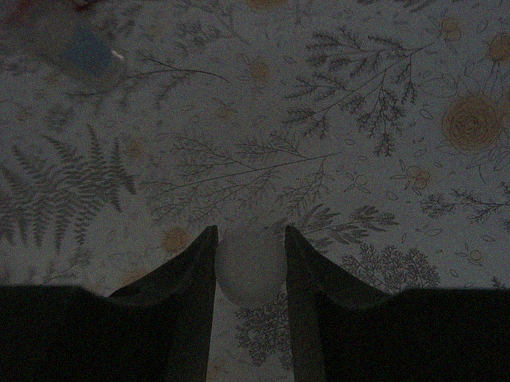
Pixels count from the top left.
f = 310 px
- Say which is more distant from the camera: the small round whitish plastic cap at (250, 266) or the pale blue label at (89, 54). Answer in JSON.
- {"answer": "pale blue label"}
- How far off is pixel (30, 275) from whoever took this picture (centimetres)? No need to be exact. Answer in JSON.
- {"answer_cm": 26}
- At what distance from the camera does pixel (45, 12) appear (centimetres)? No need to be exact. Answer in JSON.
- {"answer_cm": 17}
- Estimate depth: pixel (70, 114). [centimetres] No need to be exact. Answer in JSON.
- {"answer_cm": 26}
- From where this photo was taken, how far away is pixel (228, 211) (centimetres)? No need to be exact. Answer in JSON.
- {"answer_cm": 24}
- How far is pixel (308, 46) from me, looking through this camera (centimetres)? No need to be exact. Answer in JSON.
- {"answer_cm": 23}
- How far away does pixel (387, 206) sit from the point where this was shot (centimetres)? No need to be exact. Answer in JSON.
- {"answer_cm": 22}
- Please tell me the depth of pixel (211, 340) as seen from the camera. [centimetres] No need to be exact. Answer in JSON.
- {"answer_cm": 24}
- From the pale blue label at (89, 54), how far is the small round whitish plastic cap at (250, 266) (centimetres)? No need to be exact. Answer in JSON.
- {"answer_cm": 18}
